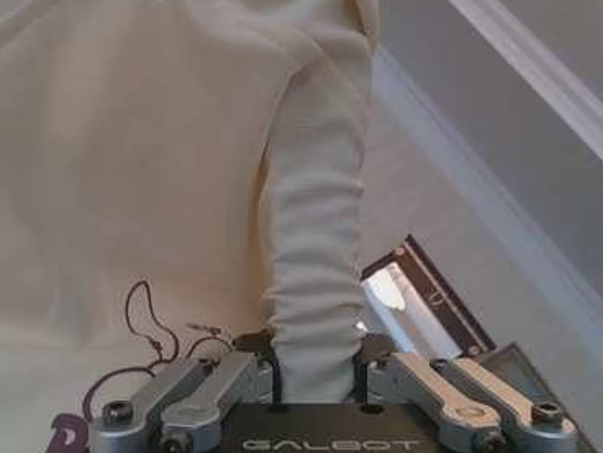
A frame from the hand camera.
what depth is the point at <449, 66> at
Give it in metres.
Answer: 3.42
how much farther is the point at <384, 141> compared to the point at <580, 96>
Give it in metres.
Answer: 1.16
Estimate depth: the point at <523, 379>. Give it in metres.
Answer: 3.30
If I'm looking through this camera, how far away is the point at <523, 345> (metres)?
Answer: 3.42
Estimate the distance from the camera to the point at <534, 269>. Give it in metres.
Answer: 3.56
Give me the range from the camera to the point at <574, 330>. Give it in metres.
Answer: 3.43
